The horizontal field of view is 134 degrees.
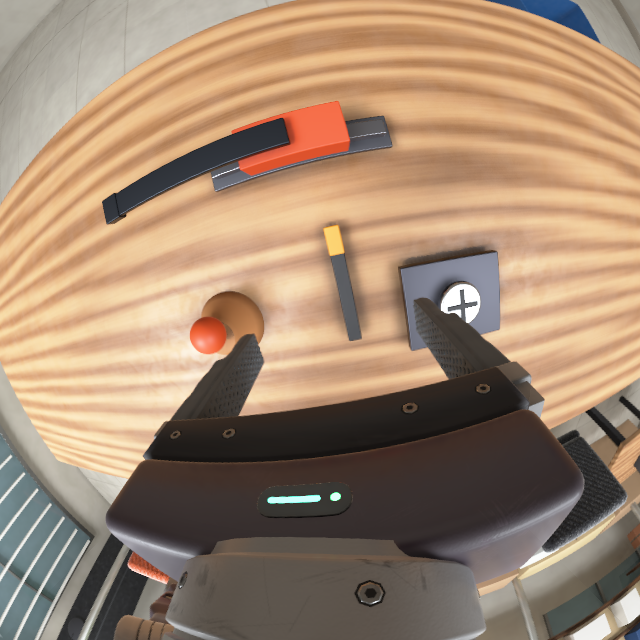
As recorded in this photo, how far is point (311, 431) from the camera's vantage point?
66 millimetres

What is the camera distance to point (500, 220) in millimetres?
346

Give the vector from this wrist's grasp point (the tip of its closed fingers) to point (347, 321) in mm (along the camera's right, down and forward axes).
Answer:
(29, -6, 210)

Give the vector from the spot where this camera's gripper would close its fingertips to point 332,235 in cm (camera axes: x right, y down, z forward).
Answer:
(0.6, -12.2, 16.8)

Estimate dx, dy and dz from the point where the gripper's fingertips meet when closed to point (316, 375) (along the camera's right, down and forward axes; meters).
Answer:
(-0.016, 0.085, 0.269)

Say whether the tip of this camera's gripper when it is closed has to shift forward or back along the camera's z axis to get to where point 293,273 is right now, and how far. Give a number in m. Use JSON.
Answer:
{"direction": "forward", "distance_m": 0.212}

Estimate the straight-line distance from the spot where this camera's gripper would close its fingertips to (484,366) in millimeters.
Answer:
111

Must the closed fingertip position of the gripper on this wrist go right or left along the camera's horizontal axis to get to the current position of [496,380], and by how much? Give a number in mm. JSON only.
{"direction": "right", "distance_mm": 38}

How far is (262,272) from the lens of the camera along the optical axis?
399 millimetres

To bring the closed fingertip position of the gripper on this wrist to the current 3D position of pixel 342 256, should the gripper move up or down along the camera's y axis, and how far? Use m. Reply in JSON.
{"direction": "up", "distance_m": 0.095}

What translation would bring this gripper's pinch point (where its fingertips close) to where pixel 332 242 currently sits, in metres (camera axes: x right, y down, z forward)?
(0.006, -0.113, 0.171)

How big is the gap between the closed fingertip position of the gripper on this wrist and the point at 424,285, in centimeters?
23.3

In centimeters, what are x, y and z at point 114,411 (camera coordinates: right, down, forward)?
(-52.7, 23.5, 53.5)

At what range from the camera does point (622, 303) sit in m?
0.364

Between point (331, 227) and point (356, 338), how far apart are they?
165 mm

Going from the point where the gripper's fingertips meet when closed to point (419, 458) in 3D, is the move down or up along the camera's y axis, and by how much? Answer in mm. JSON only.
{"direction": "down", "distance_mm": 19}

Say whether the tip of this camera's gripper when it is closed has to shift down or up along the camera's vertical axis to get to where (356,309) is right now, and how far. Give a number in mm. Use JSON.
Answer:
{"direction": "up", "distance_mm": 25}

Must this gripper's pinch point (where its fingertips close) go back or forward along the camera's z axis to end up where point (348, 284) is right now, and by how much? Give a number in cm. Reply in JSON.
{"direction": "forward", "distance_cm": 19.1}

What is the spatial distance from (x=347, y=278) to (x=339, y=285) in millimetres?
15

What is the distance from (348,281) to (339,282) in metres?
0.013
